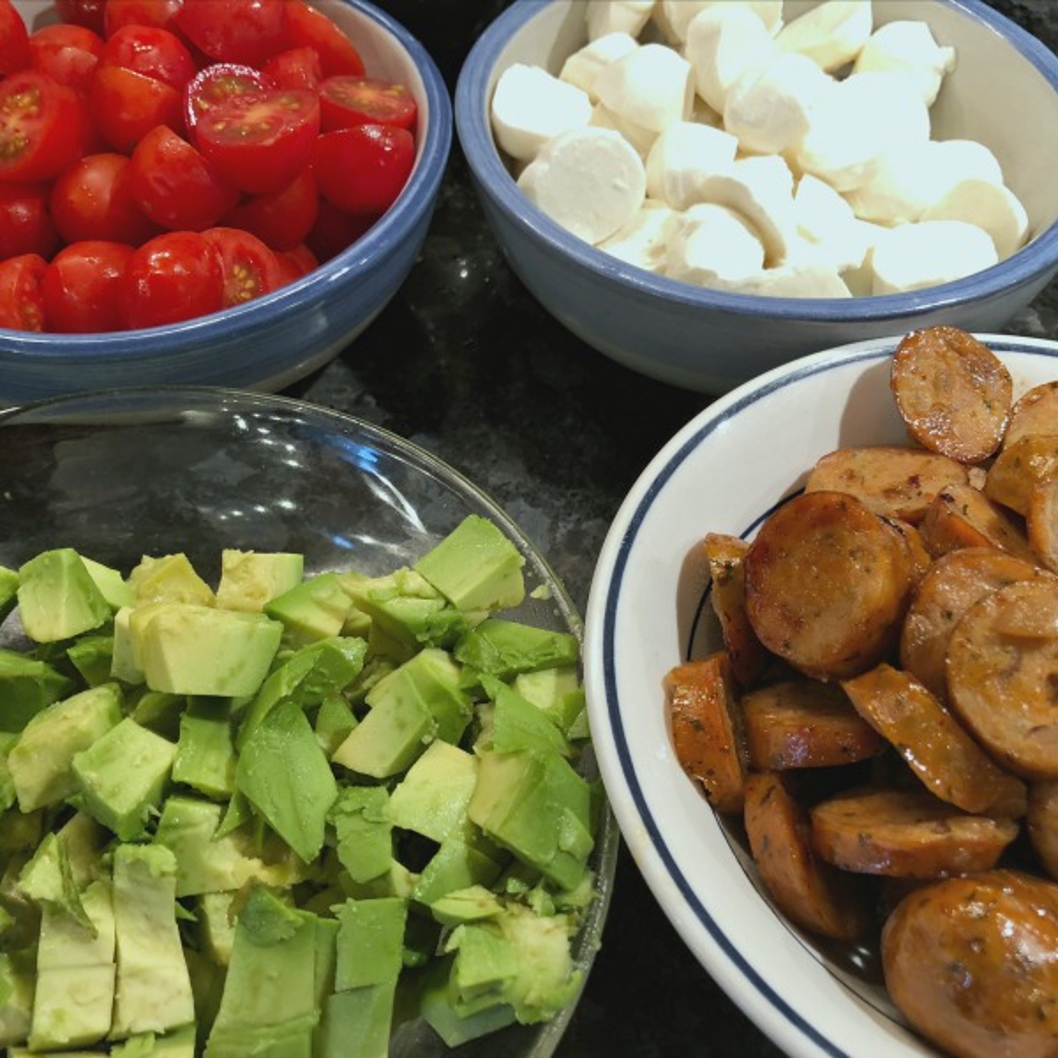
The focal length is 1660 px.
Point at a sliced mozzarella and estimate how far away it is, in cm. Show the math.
Pixel: (588, 182)
Edges: (522, 171), (646, 191)
Size in the image = √((646 - 522)² + (191 - 171)²) = 126 px
Real size ≈ 2.7 cm
Depth = focal length × real size / size in the image = 1660 × 2.7 / 126 = 35.6 cm
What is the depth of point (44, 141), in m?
0.35
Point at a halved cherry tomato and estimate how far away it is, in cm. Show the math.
Pixel: (260, 136)
Edges: (203, 154), (318, 120)
Size in the image = √((318 - 203)² + (154 - 120)²) = 120 px
Real size ≈ 2.5 cm
Depth = focal length × real size / size in the image = 1660 × 2.5 / 120 = 34.6 cm
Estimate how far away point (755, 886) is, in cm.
27.6
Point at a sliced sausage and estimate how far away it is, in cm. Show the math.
Pixel: (905, 834)
Edges: (812, 826), (1009, 843)
Size in the image = √((1009 - 812)² + (843 - 826)²) = 198 px
Real size ≈ 3.1 cm
Depth = focal length × real size / size in the image = 1660 × 3.1 / 198 = 26.0 cm
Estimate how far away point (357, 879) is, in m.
0.28
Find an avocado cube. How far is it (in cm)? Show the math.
Pixel: (60, 745)
Edges: (18, 803), (111, 683)
Size in the image = √((111 - 18)² + (803 - 683)²) = 152 px
Real size ≈ 2.6 cm
Depth = focal length × real size / size in the image = 1660 × 2.6 / 152 = 28.4 cm
